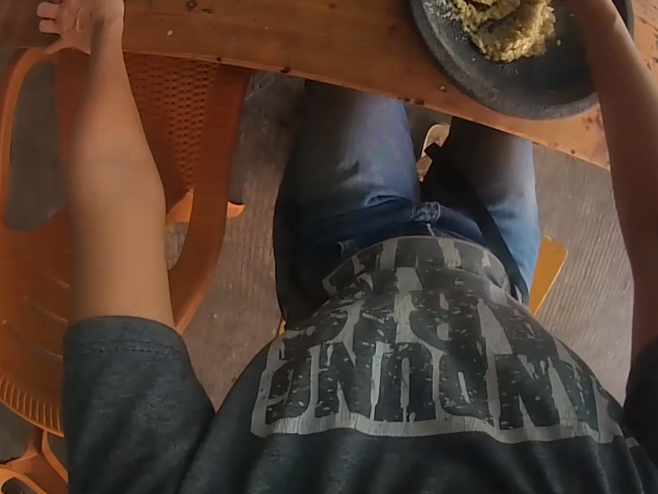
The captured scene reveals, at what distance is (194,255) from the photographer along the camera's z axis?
0.53 meters

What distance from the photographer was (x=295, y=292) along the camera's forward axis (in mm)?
431

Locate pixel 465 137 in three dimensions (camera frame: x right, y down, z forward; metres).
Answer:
(0.192, -0.157, 0.513)

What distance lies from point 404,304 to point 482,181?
1.001ft

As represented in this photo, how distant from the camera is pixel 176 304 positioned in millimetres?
533

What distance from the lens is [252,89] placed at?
896mm

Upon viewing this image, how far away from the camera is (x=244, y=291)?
104.8 centimetres

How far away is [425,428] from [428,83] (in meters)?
0.32

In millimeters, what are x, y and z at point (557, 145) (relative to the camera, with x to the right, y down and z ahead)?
(253, -114, 370)

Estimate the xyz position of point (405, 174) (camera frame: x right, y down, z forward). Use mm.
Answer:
(95, -90, 472)

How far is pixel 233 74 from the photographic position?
1.593 ft

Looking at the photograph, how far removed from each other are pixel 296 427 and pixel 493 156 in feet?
1.44

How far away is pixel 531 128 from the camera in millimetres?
363

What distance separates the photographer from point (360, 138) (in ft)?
1.51

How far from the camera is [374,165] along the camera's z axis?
45.5 cm

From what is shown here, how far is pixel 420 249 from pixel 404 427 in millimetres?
233

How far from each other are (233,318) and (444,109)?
2.825ft

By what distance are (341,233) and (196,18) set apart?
29.5 cm
